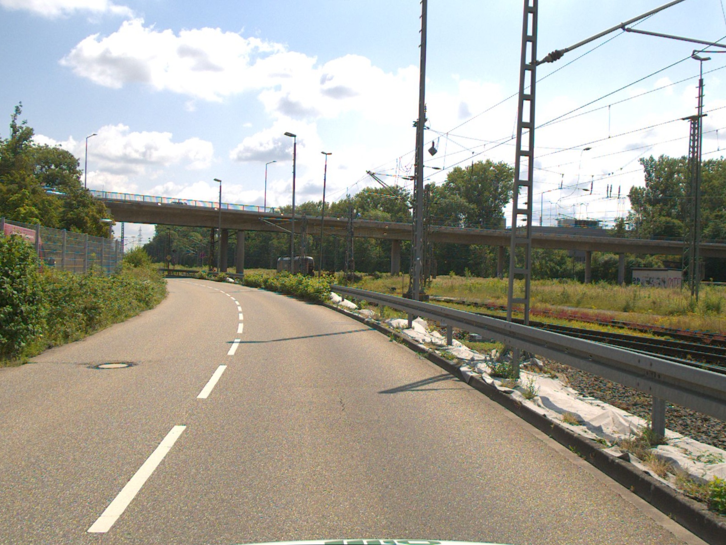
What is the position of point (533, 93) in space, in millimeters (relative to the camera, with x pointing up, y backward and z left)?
(3075, -13305, -3073)

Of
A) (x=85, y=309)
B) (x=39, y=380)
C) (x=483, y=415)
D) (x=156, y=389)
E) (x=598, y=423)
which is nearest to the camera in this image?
(x=598, y=423)

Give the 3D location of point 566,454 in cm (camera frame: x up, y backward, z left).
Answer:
(-142, -604, -166)

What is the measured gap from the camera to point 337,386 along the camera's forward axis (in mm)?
9590

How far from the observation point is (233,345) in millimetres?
14430

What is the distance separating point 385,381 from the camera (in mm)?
9998

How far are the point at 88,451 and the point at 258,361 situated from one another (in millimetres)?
5888

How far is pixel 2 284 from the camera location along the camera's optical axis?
1119 cm

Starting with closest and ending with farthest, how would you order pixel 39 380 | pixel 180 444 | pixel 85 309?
pixel 180 444 < pixel 39 380 < pixel 85 309

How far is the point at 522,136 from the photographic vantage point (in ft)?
43.6

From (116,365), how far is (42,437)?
513cm

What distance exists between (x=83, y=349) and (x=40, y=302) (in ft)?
5.18

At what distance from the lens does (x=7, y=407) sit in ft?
26.1

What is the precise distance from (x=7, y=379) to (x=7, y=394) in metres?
1.27

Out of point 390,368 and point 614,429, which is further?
point 390,368

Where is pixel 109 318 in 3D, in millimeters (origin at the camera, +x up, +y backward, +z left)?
(-1145, -19211, 6708)

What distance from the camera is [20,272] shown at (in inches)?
450

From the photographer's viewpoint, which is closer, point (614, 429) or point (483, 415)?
point (614, 429)

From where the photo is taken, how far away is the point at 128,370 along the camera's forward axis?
10738mm

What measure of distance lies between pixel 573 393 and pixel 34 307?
28.1 feet

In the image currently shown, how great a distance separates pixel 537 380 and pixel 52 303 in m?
10.1

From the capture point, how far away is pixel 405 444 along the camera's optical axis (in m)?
6.46

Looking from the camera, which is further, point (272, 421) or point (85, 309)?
point (85, 309)
